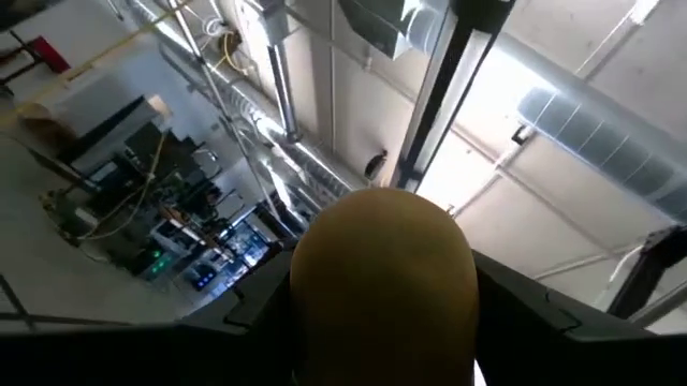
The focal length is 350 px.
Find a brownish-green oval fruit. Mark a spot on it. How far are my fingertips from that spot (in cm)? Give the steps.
Where the fingertips would meet: pixel (378, 257), depth: about 11.0 cm
Brownish-green oval fruit: pixel (384, 278), depth: about 7.5 cm
Ahead = object depth - fingertip depth = 7.5 - 11.0 = -3.5 cm
Right of the fingertips: about -0.2 cm
Down from the fingertips: about -0.2 cm
Total distance = sqrt(ahead^2 + right^2 + down^2) = sqrt((-3.5)^2 + (-0.2)^2 + (-0.2)^2) = 3.5 cm
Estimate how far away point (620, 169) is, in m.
1.61
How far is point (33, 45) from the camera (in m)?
4.02
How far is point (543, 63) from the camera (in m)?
1.60
